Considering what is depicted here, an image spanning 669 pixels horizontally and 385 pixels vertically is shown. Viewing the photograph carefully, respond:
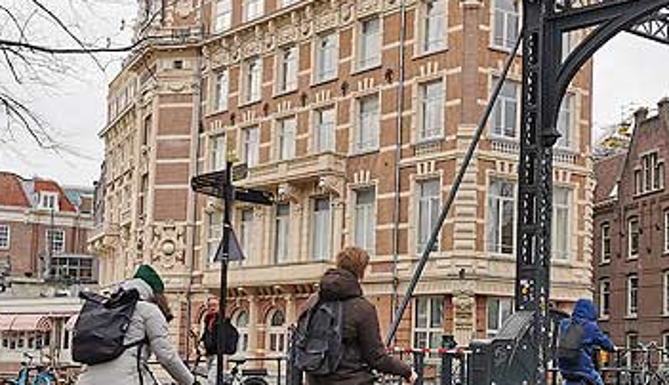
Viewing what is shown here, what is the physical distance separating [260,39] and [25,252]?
152ft

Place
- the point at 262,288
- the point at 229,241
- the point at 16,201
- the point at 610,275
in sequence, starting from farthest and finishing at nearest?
the point at 16,201 > the point at 610,275 > the point at 262,288 > the point at 229,241

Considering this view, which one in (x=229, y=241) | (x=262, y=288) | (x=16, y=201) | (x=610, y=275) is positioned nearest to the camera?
(x=229, y=241)

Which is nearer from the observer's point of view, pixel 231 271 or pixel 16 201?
pixel 231 271

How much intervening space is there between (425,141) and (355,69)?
14.4 ft

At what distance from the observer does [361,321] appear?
643cm

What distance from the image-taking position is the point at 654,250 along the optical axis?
1771 inches

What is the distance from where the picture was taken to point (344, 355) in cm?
643

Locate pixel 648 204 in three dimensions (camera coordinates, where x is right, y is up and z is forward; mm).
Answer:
(13106, -496, 45887)

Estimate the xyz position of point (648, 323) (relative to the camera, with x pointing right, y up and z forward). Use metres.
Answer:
(12.76, -5.30, 44.51)

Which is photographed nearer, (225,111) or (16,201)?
(225,111)

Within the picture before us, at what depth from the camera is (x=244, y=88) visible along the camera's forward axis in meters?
41.7

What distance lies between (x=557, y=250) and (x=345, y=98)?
872 centimetres

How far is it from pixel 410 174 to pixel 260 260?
795 centimetres

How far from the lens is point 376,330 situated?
252 inches

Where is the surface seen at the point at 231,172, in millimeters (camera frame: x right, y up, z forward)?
(-1605, 310, 17984)

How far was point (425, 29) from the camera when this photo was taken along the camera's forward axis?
1326 inches

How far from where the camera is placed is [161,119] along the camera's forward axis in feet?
146

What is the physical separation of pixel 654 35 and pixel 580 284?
15537 millimetres

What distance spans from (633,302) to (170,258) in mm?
18949

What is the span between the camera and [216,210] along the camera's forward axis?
41183 millimetres

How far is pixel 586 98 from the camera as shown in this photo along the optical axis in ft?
110
